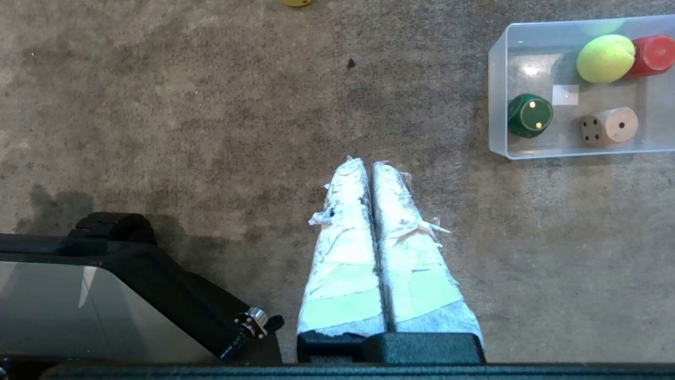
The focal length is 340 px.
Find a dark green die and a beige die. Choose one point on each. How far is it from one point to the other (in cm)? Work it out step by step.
Dark green die: at (530, 115), depth ≈ 47.6 cm
Beige die: at (609, 126), depth ≈ 48.0 cm
Offset in the image plane ≈ 11.7 cm
Depth offset = 48.0 - 47.6 = 0.4 cm
Distance = sqrt(offset in the image plane^2 + depth offset^2) = sqrt(11.7^2 + 0.4^2) = 11.7 cm
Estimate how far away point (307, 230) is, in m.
0.555
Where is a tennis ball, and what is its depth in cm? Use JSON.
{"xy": [604, 58], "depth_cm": 46.9}
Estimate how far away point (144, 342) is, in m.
0.317
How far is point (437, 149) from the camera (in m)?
0.536
